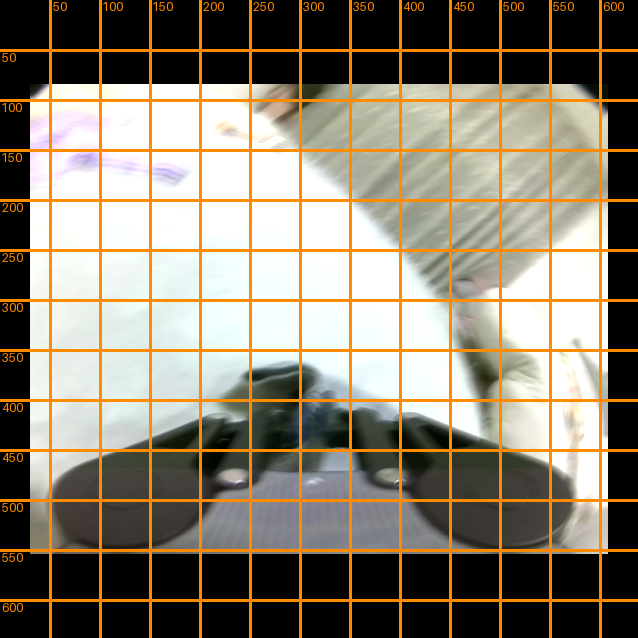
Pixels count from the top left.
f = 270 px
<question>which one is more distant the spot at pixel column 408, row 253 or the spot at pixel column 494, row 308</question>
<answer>the spot at pixel column 408, row 253</answer>
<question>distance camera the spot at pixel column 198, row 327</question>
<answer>around 0.171m</answer>
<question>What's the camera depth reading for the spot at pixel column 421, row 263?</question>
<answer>around 2.004m</answer>
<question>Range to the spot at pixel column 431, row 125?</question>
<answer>around 1.468m</answer>
